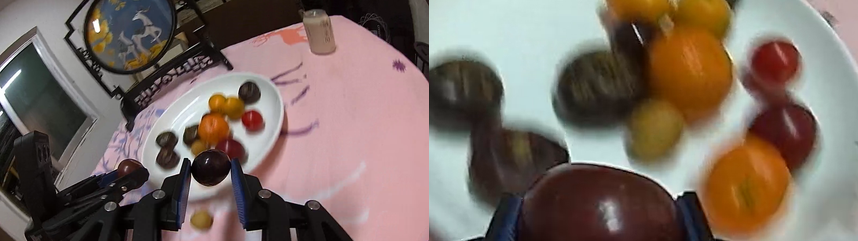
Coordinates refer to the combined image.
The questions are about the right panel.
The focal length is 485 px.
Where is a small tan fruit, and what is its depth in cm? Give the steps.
Location: (654, 129)
Edge pixels: (629, 120), (678, 144)
Apparent size = √((678 − 629)² + (144 − 120)²) = 55 px
True size ≈ 2.4 cm
Depth = focal length × true size ÷ apparent size = 485 × 2.4 ÷ 55 = 21.2 cm
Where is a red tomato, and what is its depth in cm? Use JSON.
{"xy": [776, 61], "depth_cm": 24.3}
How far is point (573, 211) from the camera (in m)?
0.102
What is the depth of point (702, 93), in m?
0.215
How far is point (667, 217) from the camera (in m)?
0.107
